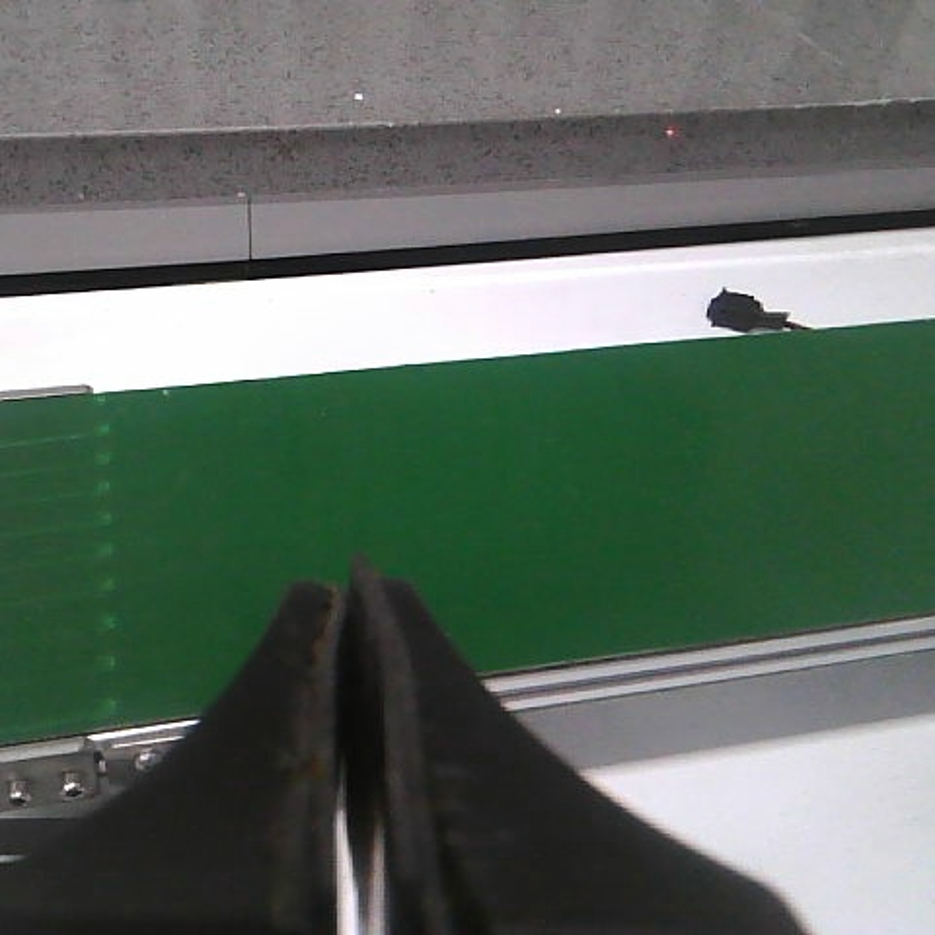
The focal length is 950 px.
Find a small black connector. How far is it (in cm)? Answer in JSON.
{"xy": [735, 310], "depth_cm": 54.4}
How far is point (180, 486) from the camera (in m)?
0.349
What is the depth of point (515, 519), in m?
0.344
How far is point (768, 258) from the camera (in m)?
0.602
